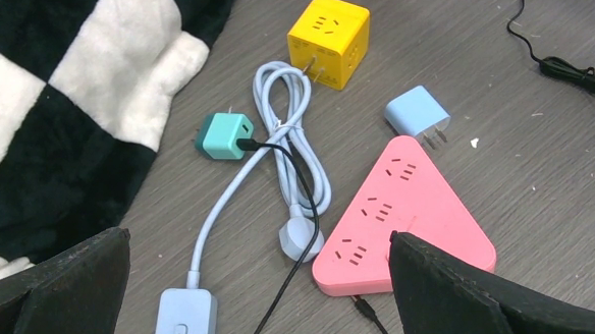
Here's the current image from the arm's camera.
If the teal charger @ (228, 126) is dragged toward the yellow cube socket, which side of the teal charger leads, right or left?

right

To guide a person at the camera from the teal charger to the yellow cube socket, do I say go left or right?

right

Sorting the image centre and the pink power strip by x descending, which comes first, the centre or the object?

the object

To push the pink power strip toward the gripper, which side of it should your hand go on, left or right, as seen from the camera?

right

